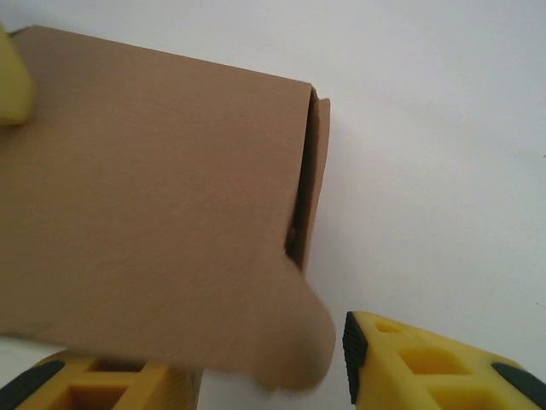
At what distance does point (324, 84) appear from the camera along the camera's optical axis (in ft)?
0.764

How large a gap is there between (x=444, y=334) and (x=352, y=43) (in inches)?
8.42

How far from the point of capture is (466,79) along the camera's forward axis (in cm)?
26.7

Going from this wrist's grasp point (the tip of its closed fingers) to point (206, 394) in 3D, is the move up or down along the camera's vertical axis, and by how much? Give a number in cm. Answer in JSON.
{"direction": "down", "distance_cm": 4.3}

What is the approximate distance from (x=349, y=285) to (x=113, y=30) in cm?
22.0

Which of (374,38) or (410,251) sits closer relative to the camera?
(410,251)

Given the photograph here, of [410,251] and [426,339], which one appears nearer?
[426,339]

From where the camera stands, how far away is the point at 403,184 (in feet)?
0.678

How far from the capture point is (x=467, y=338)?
0.557ft

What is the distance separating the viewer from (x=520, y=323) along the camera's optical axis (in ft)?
0.588

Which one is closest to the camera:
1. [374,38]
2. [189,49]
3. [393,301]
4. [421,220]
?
[393,301]

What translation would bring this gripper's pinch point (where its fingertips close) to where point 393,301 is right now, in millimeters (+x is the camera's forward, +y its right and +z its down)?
(78, 60, 14)

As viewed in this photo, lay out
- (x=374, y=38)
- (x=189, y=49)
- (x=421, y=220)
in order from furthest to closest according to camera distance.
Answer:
(x=374, y=38), (x=189, y=49), (x=421, y=220)

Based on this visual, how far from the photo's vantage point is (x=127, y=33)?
0.220m

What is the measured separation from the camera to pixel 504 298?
0.184m

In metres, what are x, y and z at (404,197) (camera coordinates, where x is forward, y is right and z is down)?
(0.202, 0.079, -0.004)

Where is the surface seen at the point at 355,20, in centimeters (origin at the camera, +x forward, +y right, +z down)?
(27.5, 6.7, -15.3)

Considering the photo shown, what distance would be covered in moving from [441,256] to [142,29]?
24.0 centimetres

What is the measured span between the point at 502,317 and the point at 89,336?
199mm

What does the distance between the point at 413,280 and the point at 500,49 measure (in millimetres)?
251

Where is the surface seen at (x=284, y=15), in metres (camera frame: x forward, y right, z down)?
(0.259, 0.008, -0.148)

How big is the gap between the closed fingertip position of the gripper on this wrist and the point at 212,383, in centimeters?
6.7

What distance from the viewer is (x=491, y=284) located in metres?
0.187

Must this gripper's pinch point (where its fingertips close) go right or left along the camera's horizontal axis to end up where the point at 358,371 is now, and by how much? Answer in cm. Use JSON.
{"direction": "right", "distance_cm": 2.0}

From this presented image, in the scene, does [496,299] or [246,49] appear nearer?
[496,299]

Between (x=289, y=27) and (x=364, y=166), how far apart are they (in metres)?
0.130

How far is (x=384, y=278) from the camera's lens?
0.176 metres
